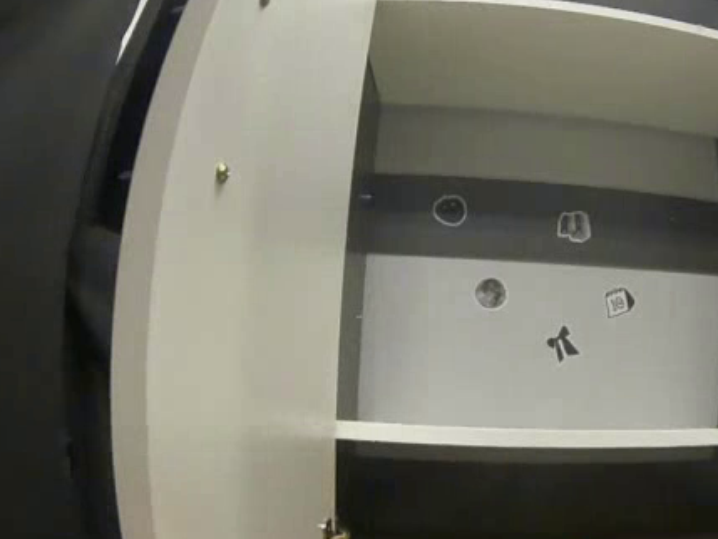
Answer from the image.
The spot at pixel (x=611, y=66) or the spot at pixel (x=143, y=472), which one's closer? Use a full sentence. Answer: The nearer to the camera, of the spot at pixel (x=143, y=472) and the spot at pixel (x=611, y=66), is the spot at pixel (x=143, y=472).
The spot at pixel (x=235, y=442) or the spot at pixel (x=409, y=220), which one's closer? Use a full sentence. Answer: The nearer to the camera, of the spot at pixel (x=409, y=220) and the spot at pixel (x=235, y=442), is the spot at pixel (x=235, y=442).
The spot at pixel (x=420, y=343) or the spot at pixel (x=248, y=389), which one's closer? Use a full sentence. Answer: The nearer to the camera, of the spot at pixel (x=248, y=389) and the spot at pixel (x=420, y=343), is the spot at pixel (x=248, y=389).
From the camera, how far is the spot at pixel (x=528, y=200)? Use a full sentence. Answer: From the viewpoint of this photo, the spot at pixel (x=528, y=200) is 649 millimeters away.
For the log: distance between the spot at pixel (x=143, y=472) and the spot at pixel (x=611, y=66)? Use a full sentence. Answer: The straight-line distance between the spot at pixel (x=143, y=472) and the spot at pixel (x=611, y=66) is 595 millimeters.
